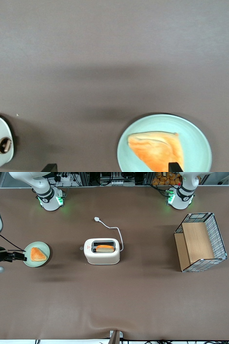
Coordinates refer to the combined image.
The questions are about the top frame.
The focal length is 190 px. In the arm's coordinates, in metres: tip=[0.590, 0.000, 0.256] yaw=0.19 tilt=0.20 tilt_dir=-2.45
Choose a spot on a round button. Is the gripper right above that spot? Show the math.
Round button: pixel (3, 145)
Going straight down, the gripper lands at: (144, 95)
Gap right in the picture ≈ -0.327 m
Gap up in the picture ≈ -0.117 m
Picture right, in the arm's axes = (cos(yaw), sin(yaw)) = (cos(0.19), sin(0.19)) = (0.982, 0.189)
Picture up, in the arm's axes = (-sin(yaw), cos(yaw)) = (-0.189, 0.982)
Move = gap right × picture right + gap up × picture up = -0.327 × (0.982, 0.189) + (-0.117) × (-0.189, 0.982) = (-0.299, -0.177) m
New position = tip + move = (0.590, 0.000) + (-0.299, -0.177) = (0.291, -0.177) m
Length of the move = √((-0.299)² + (-0.177)²) = 0.347 m
Lined up (within 0.02 m)? 0.347 ≥ 0.02, so no
